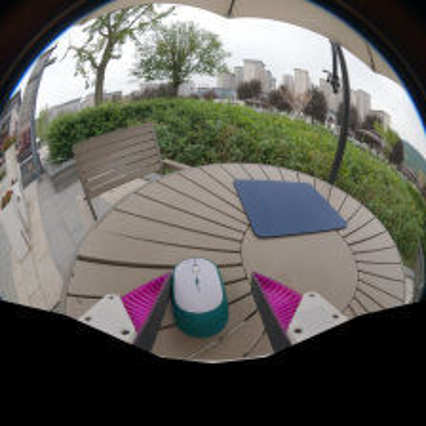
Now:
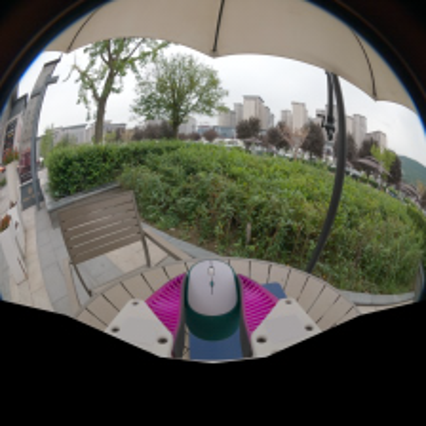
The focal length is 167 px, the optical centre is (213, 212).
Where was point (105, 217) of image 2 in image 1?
[124, 147]
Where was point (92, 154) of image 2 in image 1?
[94, 115]
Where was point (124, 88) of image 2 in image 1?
[123, 54]
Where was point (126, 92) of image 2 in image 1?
[125, 58]
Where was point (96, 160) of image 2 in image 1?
[98, 120]
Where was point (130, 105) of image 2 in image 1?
[129, 69]
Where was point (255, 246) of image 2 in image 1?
hidden
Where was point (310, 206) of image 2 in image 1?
[317, 153]
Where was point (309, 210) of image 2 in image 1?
[316, 156]
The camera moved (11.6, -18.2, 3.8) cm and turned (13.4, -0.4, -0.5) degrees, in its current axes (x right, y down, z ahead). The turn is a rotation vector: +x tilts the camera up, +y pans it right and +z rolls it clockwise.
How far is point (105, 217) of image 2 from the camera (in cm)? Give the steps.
In image 1: (124, 147)
Lens distortion: too large to triangulate
Depth ≈ 71.9 cm
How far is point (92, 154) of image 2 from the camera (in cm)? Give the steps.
In image 1: (94, 115)
Lens distortion: too large to triangulate
Depth ≈ 222.2 cm
